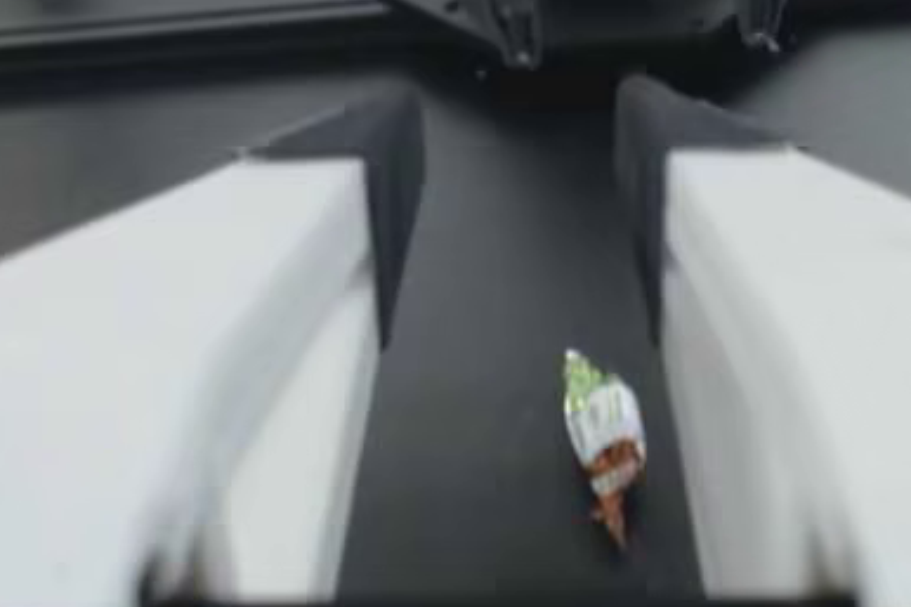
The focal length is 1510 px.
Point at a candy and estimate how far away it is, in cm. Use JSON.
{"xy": [607, 440], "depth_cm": 44.7}
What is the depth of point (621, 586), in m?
0.42
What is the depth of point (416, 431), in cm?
48.3
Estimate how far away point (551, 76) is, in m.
0.65
